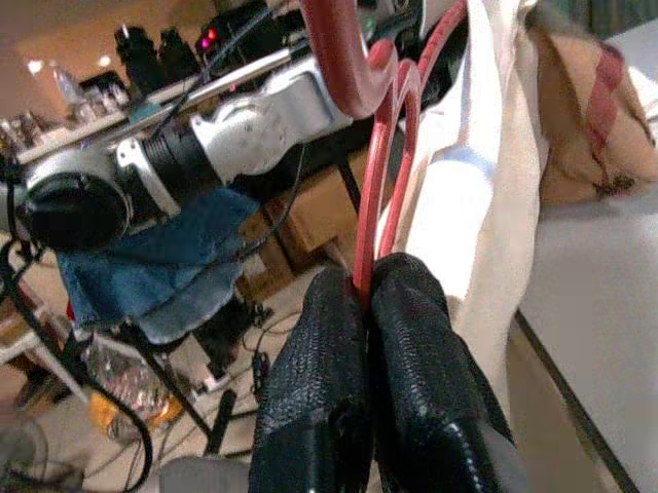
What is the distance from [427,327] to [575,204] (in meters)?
0.285

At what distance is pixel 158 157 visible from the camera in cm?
31.0

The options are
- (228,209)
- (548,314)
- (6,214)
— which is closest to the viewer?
(548,314)

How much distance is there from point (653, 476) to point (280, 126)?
291 millimetres

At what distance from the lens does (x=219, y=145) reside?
12.40 inches

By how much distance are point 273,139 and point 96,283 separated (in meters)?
0.705

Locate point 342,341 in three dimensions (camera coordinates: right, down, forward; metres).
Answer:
(0.002, 0.016, 0.065)

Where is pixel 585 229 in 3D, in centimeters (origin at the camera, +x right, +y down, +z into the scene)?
(16.9, -0.8, 27.0)

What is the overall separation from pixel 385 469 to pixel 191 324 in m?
0.931

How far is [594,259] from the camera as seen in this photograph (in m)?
0.241

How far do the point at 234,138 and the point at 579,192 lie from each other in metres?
0.257

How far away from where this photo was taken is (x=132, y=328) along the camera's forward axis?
36.80 inches

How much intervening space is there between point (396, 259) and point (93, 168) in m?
0.277

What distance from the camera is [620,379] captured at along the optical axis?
0.176 meters

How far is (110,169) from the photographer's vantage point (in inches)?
11.88

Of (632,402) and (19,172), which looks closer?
(632,402)

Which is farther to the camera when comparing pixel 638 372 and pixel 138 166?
pixel 138 166

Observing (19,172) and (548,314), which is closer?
(548,314)

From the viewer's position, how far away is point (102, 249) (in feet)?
1.003

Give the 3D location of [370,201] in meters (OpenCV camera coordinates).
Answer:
(0.009, -0.008, 0.086)

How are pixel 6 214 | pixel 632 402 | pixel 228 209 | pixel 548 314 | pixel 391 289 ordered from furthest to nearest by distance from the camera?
1. pixel 228 209
2. pixel 6 214
3. pixel 548 314
4. pixel 632 402
5. pixel 391 289

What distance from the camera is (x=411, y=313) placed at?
0.071 metres

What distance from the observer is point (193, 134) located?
12.30 inches
